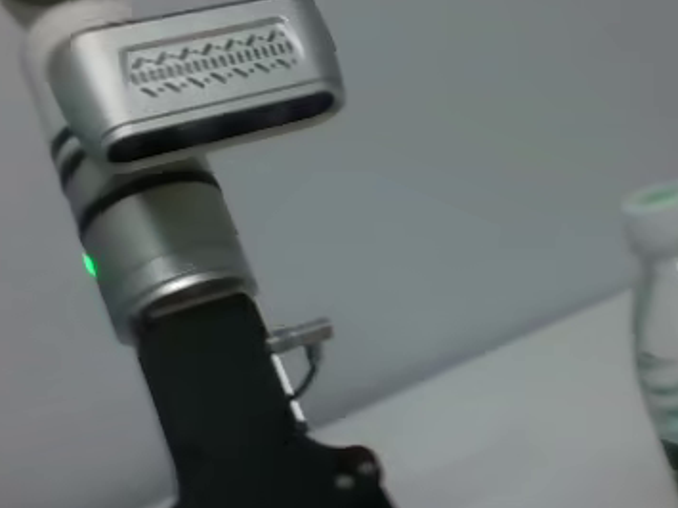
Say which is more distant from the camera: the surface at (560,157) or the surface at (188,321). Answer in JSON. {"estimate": "surface at (560,157)"}
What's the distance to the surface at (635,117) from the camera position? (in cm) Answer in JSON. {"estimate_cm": 87.5}
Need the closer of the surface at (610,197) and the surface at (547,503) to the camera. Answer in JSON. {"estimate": "surface at (547,503)"}
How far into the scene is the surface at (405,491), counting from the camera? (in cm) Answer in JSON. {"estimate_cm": 70.1}
